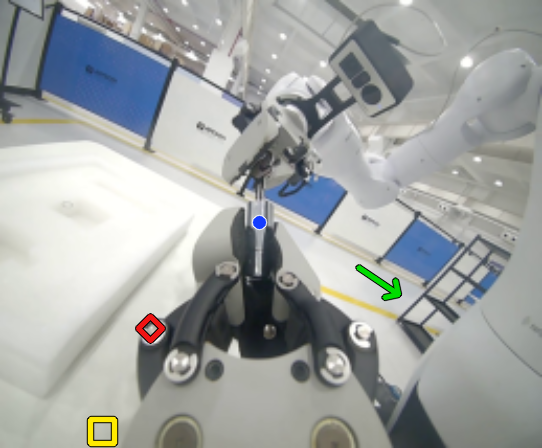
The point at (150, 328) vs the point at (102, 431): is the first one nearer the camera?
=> Yes.
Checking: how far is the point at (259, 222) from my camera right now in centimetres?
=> Approx. 12.8 centimeters.
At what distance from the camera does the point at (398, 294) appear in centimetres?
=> Approx. 287.8 centimeters.
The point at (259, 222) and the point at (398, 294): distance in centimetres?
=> Approx. 355.0 centimeters.
